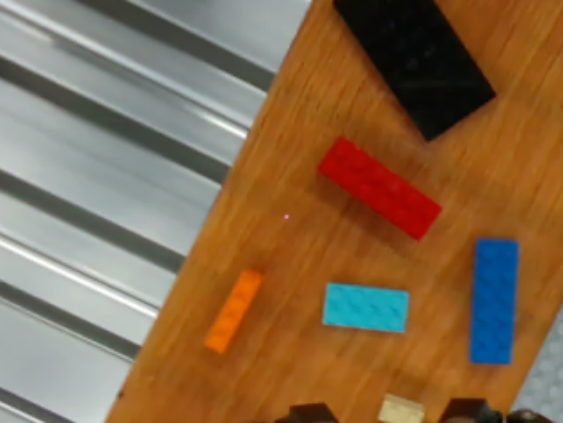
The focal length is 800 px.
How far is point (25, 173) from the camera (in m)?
0.311
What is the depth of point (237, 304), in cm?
30.5
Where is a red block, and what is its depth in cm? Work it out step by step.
Position in the image: (372, 182)
Edge pixels: (329, 152), (430, 225)
Apparent size = √((430 − 329)² + (225 − 152)²) = 125 px
Actual size ≈ 4.7 cm
Depth = focal length × actual size ÷ apparent size = 800 × 4.7 ÷ 125 = 30.1 cm
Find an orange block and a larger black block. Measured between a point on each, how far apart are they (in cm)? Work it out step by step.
Orange block: pixel (249, 283), depth ≈ 30.5 cm
Larger black block: pixel (391, 13), depth ≈ 29.9 cm
Gap in the image plane ≈ 11.5 cm
Depth gap = 30.5 − 29.9 = 0.6 cm
Distance = √(gap in the image plane² + depth gap²) = √(11.5² + 0.6²) = 11.5 cm
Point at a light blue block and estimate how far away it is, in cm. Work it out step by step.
Position in the image: (372, 310)
Edge pixels: (326, 303), (405, 312)
Apparent size = √((405 − 326)² + (312 − 303)²) = 80 px
Actual size ≈ 3.1 cm
Depth = focal length × actual size ÷ apparent size = 800 × 3.1 ÷ 80 = 31.0 cm
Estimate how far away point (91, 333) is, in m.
0.318
